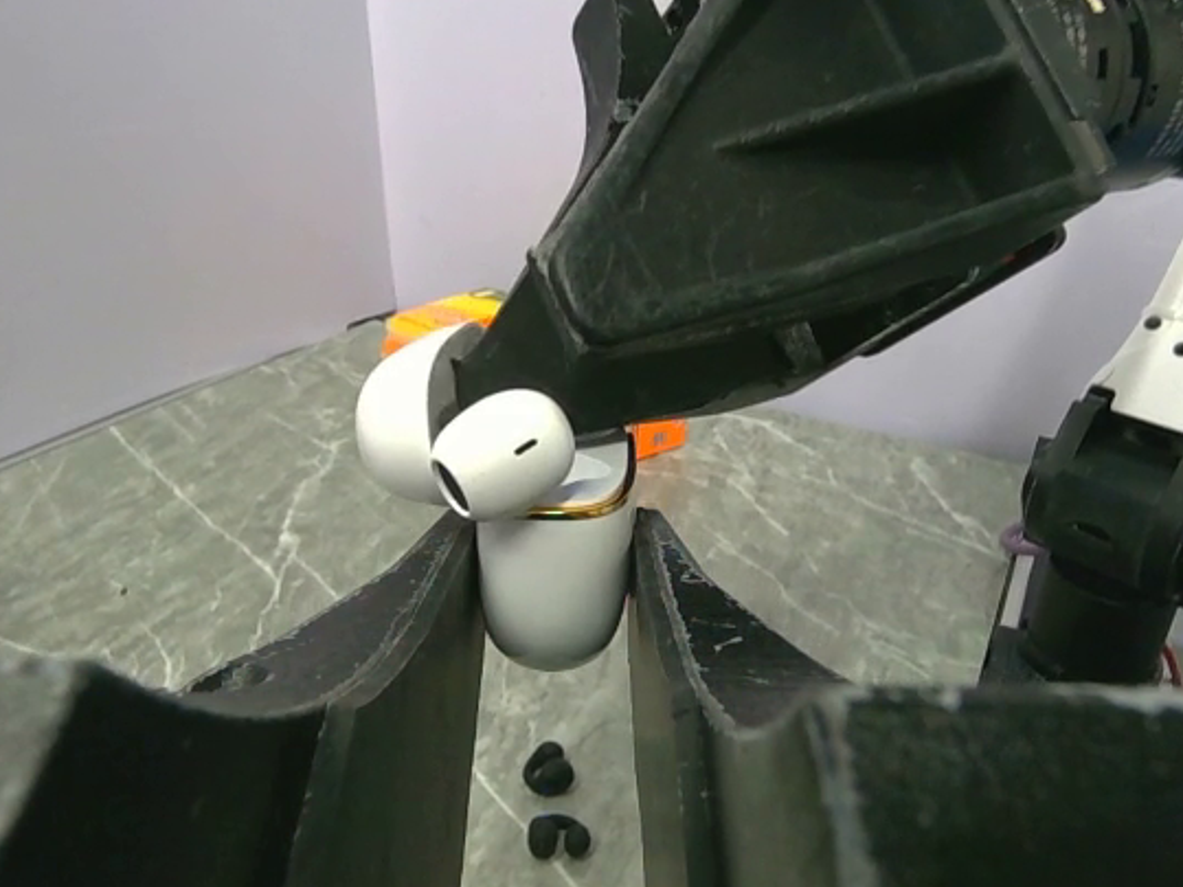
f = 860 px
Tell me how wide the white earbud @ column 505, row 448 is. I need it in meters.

0.019 meters.

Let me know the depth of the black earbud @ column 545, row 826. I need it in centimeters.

37.1 centimeters.

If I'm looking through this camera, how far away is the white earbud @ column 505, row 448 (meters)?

0.106 meters.

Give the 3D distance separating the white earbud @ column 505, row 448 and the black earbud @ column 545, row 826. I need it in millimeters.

316 millimeters.

